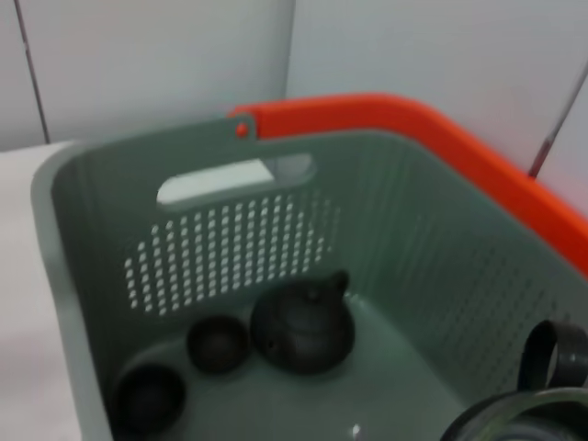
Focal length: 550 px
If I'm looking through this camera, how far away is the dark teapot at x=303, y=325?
40.0 centimetres.
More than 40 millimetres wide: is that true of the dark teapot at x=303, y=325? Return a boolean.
True
